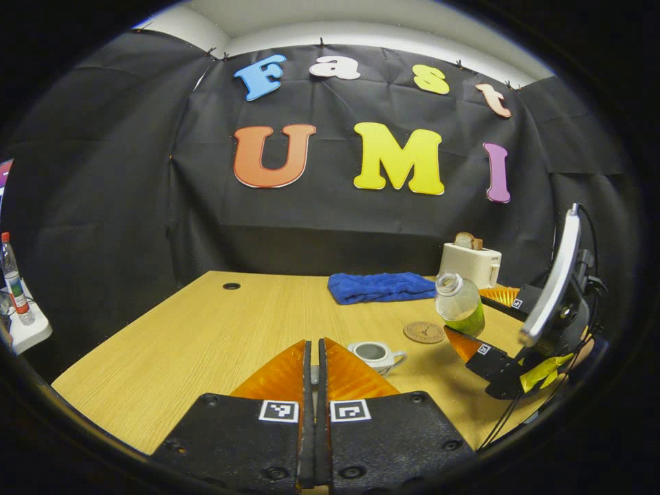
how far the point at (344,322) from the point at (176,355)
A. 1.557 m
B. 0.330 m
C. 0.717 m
B

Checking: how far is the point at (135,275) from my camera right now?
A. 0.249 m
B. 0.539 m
B

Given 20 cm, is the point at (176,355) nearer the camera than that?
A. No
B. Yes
A

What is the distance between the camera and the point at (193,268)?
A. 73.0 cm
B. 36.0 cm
A

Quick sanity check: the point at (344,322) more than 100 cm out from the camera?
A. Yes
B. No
B

